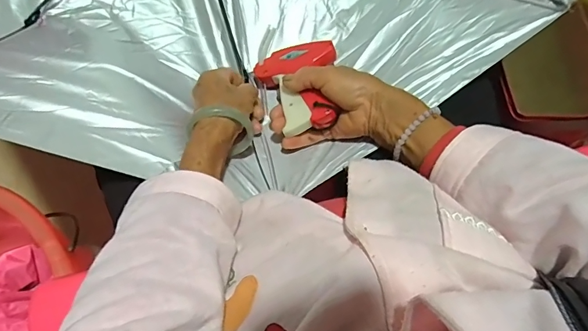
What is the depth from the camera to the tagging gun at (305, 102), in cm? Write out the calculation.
Opposite edges: (296, 44), (317, 129)
Physical span across the line of sight ≈ 10.0 cm
Apparent span = sqrt((317 - 296)^2 + (129 - 44)^2) = 88 px
Focal length ≈ 400 px
Distance = focal length * physical span / apparent span = 400 * 10.0 / 88 = 45.5 cm
